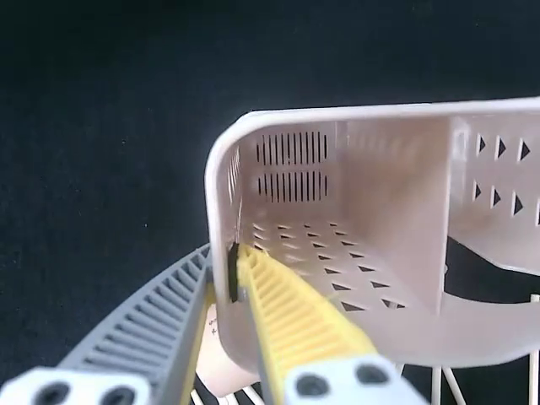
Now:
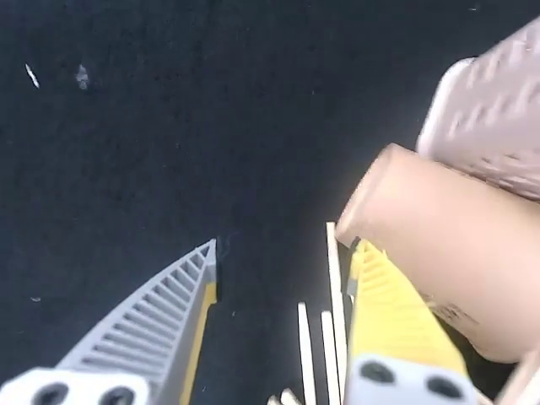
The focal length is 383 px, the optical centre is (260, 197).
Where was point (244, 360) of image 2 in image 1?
out of view
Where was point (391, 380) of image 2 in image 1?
on the gripper
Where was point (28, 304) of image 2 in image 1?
out of view
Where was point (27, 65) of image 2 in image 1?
out of view
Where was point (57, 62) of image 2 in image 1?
out of view
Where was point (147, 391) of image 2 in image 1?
on the gripper
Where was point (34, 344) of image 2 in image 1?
out of view
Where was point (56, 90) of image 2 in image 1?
out of view
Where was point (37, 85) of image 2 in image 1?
out of view
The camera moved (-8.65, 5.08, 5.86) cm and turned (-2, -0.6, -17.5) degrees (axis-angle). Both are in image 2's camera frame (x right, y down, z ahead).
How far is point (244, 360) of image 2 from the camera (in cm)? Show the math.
Match in image 1: out of view, so can't triangulate
Depth ≈ 20.2 cm
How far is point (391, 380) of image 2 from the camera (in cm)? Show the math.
Match in image 1: it moves with the camera, so can't triangulate
Depth ≈ 7.5 cm
